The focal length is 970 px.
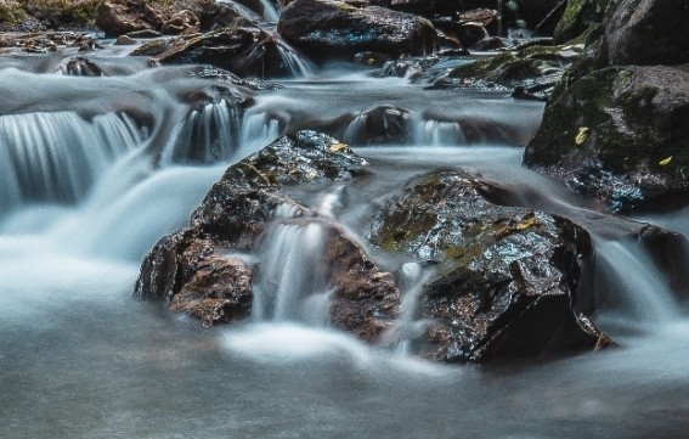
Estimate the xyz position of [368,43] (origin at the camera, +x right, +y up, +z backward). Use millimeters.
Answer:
(238, 1862, -10355)

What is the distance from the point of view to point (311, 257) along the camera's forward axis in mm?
4789

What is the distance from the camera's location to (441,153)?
6.95 m

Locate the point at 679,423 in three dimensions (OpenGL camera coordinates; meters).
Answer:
(1.17, -0.72, -3.66)

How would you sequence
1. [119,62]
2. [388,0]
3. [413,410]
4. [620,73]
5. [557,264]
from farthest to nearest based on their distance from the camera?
[388,0] → [119,62] → [620,73] → [557,264] → [413,410]

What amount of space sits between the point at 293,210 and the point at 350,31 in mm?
5611

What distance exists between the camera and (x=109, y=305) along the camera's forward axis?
16.6 feet

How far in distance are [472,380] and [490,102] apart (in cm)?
444

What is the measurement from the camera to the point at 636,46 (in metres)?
6.74

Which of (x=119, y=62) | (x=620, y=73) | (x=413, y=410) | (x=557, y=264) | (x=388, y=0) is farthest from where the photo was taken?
(x=388, y=0)

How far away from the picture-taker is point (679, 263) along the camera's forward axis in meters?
5.31

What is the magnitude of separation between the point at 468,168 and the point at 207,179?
1850 mm

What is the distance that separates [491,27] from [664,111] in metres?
5.60

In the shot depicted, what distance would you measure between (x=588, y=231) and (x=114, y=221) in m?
2.96

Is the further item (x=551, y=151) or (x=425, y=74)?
(x=425, y=74)

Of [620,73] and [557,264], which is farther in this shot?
[620,73]

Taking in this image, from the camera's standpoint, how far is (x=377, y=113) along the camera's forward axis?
291 inches

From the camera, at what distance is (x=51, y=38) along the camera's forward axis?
418 inches

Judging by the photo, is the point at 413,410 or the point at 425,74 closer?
the point at 413,410

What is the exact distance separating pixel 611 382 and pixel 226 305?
1.74 meters

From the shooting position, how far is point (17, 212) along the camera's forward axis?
655 cm

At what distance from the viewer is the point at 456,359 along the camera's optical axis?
4194 mm

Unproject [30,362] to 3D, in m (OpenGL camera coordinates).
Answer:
(-1.40, -0.64, -4.23)
